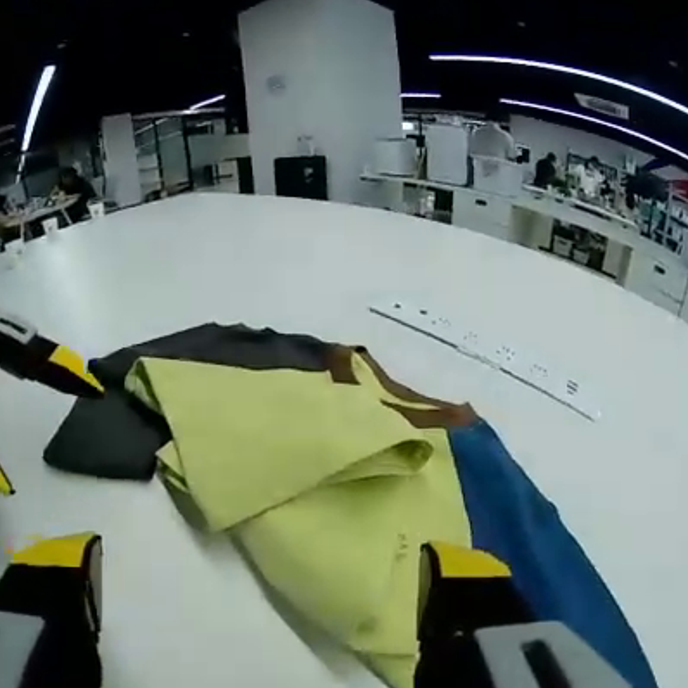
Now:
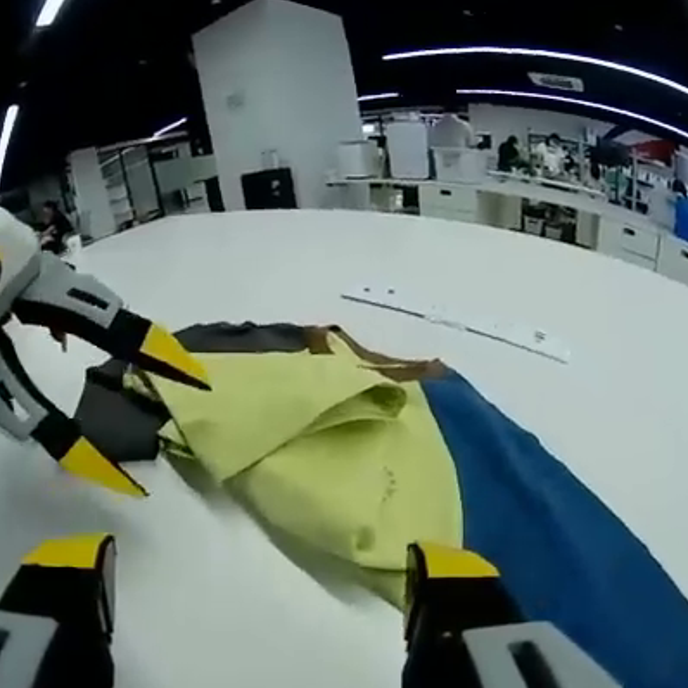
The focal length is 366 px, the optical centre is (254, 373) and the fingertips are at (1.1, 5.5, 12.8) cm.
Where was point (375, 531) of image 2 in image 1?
[380, 610]
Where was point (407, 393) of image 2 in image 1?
[433, 446]
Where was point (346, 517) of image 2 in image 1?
[351, 590]
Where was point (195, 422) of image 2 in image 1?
[195, 451]
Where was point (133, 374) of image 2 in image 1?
[136, 376]
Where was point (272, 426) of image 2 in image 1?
[281, 471]
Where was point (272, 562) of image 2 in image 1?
[269, 625]
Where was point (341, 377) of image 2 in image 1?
[365, 418]
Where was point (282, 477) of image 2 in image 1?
[287, 536]
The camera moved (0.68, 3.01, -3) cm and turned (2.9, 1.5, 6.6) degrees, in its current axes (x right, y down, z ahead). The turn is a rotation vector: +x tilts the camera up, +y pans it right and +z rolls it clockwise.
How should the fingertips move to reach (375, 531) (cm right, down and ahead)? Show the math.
In image 1: (380, 610)
Lens distortion: too large to triangulate
Estimated depth ≈ 15.7 cm
Right of the camera ≈ 5.8 cm
Down from the camera ≈ 7.6 cm
From the fingertips = (right, down, depth) - fingertips = (5.8, 7.6, 15.7) - (1.1, 5.5, 12.8) = (4.7, 2.1, 2.9) cm
Between the fingers? no
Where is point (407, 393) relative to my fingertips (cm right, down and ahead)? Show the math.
In image 1: (433, 446)
Lens distortion: too large to triangulate
Estimated depth ≈ 26.1 cm
Right of the camera ≈ 11.6 cm
Down from the camera ≈ 1.5 cm
From the fingertips = (right, down, depth) - fingertips = (11.6, 1.5, 26.1) - (1.1, 5.5, 12.8) = (10.5, -4.0, 13.3) cm
Between the fingers? no
